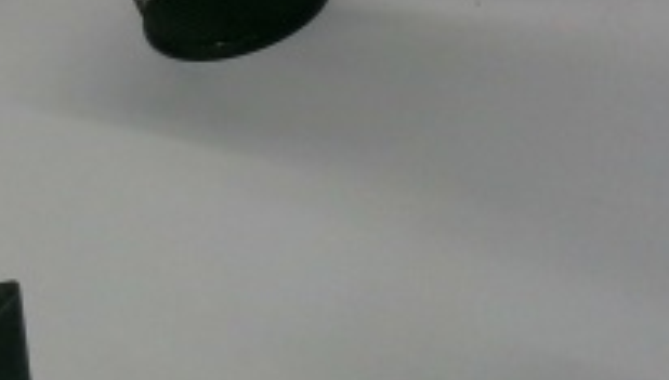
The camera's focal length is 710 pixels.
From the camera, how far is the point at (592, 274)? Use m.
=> ~0.176 m
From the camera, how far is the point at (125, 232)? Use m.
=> ~0.221 m
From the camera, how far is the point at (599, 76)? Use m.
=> ~0.230 m
